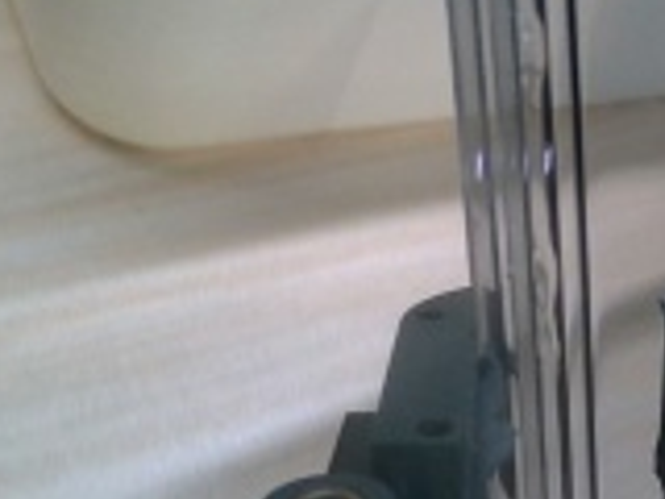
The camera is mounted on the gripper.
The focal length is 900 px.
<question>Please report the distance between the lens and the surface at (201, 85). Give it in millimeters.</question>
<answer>188 mm</answer>
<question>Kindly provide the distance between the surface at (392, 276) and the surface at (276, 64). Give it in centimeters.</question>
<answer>5.1 cm</answer>
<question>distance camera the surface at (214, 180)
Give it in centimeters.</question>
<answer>20.3 cm</answer>
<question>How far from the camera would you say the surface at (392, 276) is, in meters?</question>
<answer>0.201 m</answer>
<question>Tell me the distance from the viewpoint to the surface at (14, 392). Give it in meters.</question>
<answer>0.165 m</answer>
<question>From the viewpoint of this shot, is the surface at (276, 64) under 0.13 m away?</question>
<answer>no</answer>
